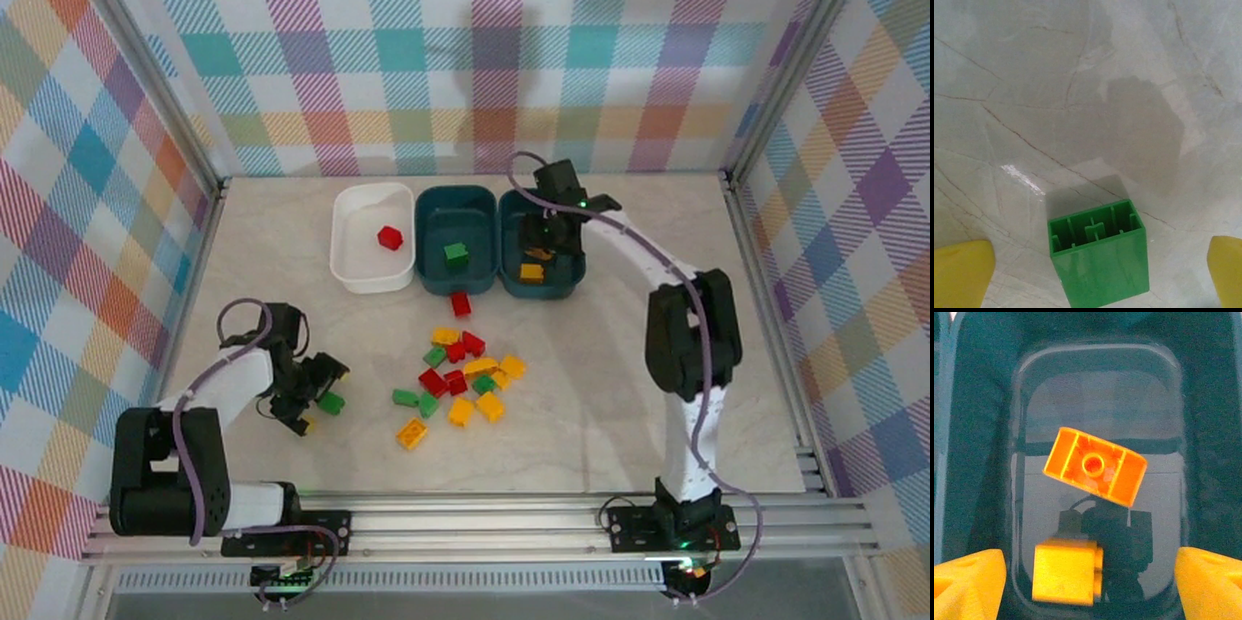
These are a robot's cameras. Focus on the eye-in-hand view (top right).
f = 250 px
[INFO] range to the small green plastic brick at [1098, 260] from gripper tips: 1.1 cm.
